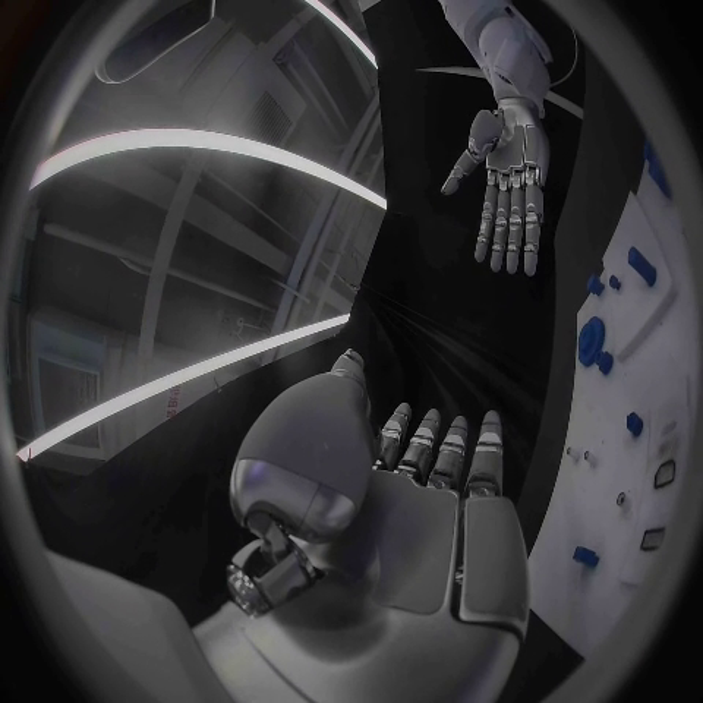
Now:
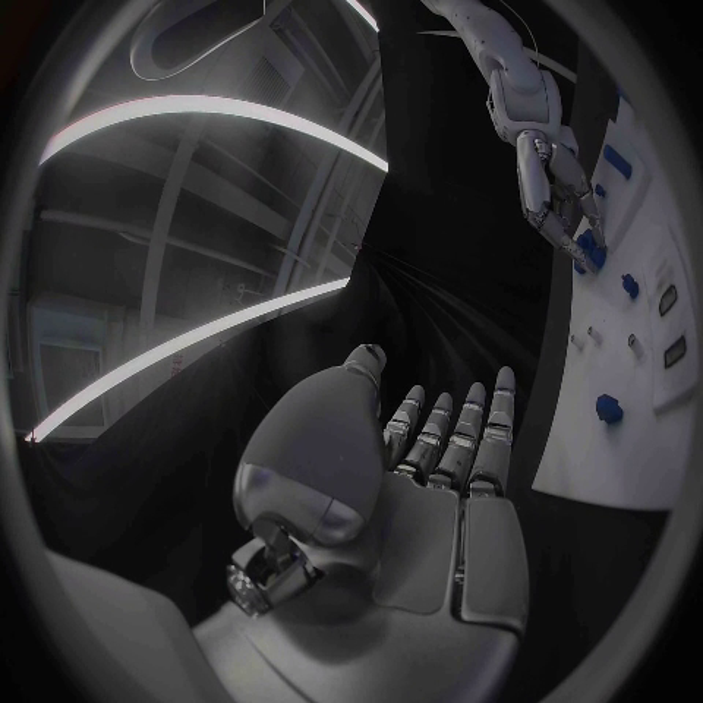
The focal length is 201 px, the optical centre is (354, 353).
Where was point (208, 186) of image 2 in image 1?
[210, 219]
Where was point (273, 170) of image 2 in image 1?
[274, 206]
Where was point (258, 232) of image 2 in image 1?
[258, 266]
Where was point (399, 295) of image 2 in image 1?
[397, 339]
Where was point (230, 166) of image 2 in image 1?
[232, 200]
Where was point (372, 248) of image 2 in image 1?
[371, 289]
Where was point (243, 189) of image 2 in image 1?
[245, 224]
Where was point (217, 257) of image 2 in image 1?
[217, 289]
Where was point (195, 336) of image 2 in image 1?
[193, 371]
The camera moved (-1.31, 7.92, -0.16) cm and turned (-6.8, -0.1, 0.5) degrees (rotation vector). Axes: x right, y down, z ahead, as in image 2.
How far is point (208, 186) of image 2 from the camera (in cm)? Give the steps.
Match in image 1: (210, 219)
Lens distortion: too large to triangulate
Depth by eye ≈ 135.8 cm
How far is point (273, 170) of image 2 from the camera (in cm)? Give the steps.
Match in image 1: (274, 206)
Lens distortion: too large to triangulate
Depth by eye ≈ 182.0 cm
